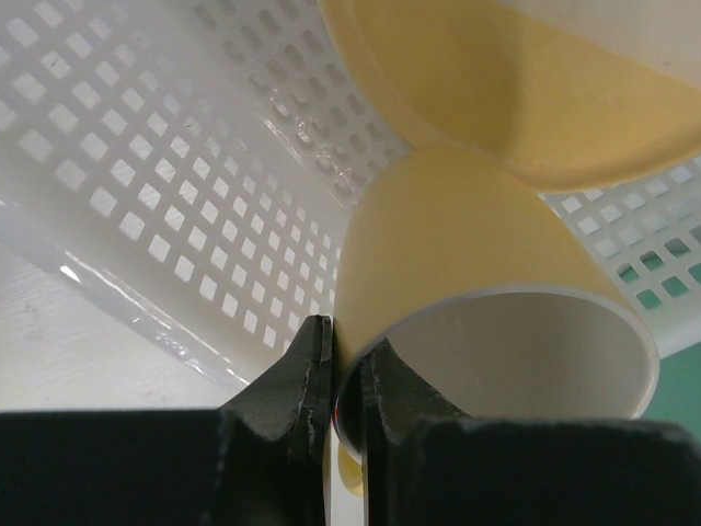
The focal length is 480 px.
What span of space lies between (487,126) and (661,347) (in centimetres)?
10.6

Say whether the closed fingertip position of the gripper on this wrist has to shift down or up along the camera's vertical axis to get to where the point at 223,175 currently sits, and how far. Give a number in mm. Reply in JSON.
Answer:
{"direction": "up", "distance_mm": 53}

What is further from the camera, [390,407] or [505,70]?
[505,70]

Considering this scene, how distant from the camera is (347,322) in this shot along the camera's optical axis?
0.116m

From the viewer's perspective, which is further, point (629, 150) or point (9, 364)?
point (9, 364)

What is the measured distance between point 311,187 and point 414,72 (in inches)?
3.09

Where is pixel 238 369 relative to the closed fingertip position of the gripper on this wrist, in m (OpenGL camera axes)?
(-0.037, -0.016, -0.010)

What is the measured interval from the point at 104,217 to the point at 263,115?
95mm

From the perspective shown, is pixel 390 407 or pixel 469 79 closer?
pixel 390 407

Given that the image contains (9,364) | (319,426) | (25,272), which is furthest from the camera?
(9,364)

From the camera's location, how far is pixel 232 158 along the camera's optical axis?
190 mm

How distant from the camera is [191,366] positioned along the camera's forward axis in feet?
0.510

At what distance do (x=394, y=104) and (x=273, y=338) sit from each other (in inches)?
3.82

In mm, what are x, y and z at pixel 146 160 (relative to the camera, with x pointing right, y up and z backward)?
(-64, 32, -150)

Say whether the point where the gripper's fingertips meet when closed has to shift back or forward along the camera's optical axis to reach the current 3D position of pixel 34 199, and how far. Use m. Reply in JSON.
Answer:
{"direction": "back", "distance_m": 0.032}

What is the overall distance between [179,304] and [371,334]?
69mm

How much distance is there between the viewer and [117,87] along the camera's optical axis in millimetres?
150

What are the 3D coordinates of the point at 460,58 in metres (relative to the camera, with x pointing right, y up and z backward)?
(0.040, 0.074, -0.173)

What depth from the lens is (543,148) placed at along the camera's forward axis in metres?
0.189

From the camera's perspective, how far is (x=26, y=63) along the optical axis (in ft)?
0.410

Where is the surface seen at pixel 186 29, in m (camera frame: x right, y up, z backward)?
(-0.062, 0.089, -0.181)

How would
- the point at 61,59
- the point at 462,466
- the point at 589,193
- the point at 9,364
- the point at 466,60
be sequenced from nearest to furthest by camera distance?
the point at 462,466, the point at 61,59, the point at 466,60, the point at 589,193, the point at 9,364

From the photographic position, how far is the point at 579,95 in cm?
18.4

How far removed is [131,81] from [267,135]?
2.56 inches

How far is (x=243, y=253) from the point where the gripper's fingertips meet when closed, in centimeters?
5.4

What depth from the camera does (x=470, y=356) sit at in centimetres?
16.2

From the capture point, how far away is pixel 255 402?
0.079 m
